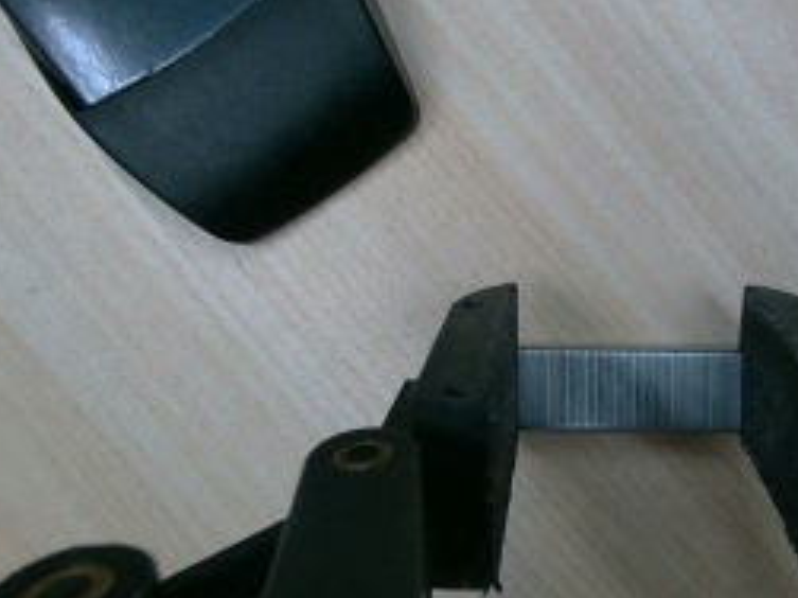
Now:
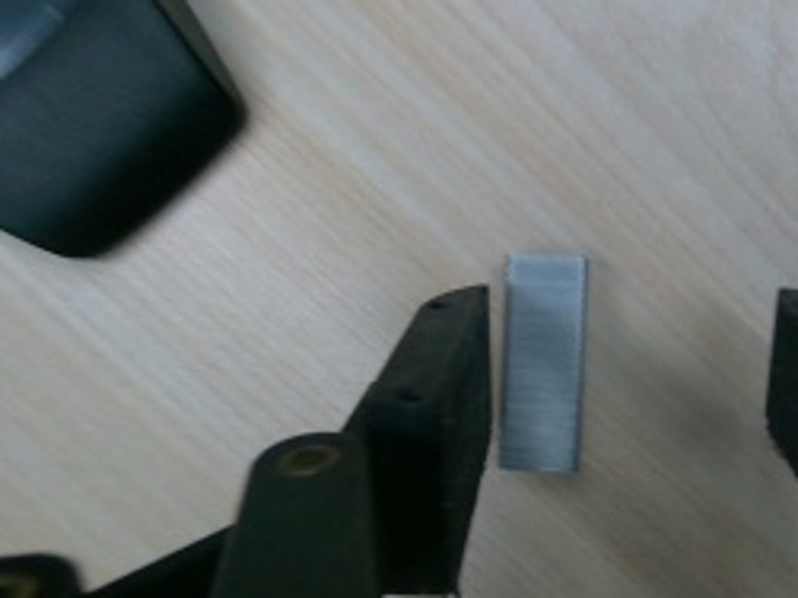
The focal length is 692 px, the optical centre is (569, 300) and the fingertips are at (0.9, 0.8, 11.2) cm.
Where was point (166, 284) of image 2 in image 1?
[312, 277]
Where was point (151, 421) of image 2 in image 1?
[277, 414]
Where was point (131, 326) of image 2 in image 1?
[271, 314]
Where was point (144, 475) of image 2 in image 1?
[262, 469]
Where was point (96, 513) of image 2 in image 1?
[209, 502]
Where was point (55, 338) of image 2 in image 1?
[193, 317]
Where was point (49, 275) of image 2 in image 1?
[199, 253]
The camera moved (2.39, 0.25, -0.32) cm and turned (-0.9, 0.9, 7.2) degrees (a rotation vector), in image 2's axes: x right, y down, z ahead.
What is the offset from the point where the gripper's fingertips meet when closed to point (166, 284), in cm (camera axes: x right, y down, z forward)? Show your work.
In image 1: (312, 277)
Lens distortion: small
Corrected for the turn = (312, 277) rotated by (0.9, -0.9, -7.2) degrees = (298, 299)
Shift in x = 298 - 166 = 132 px
Pixels from centre = 298 - 569 = -271 px
Depth = (focal length * move right - pixels from centre * move ahead) / shift = (692 * 2.39 - (-271) * (-0.32)) / 132 = (1653.88 - 86.72) / 132 = 1567.16 / 132 = 11.9 cm
Right of the camera = (x - centre x) * depth / focal length = (166 - 569) * 11.9 / 692 = -6.9 cm
Down from the camera = (y - centre y) * depth / focal length = (284 - 300) * 11.9 / 692 = -0.3 cm
From the fingertips = (right, down, depth) - fingertips = (-6.9, -0.3, 11.9) - (0.9, 0.8, 11.2) = (-7.8, -1.1, 0.7) cm
Between the fingers? no
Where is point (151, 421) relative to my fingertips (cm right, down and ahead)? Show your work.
In image 1: (277, 414)
Lens distortion: small
Corrected for the turn = (277, 414) rotated by (0.9, -0.9, -7.2) degrees = (281, 440)
Shift in x = 281 - 151 = 130 px
Pixels from centre = 281 - 569 = -288 px
Depth = (focal length * move right - pixels from centre * move ahead) / shift = (692 * 2.39 - (-288) * (-0.32)) / 130 = (1653.88 - 92.16) / 130 = 1561.72 / 130 = 12.0 cm
Right of the camera = (x - centre x) * depth / focal length = (151 - 569) * 12.0 / 692 = -7.2 cm
Down from the camera = (y - centre y) * depth / focal length = (421 - 300) * 12.0 / 692 = 2.1 cm
From the fingertips = (right, down, depth) - fingertips = (-7.2, 2.1, 12.0) - (0.9, 0.8, 11.2) = (-8.1, 1.3, 0.8) cm
Between the fingers? no
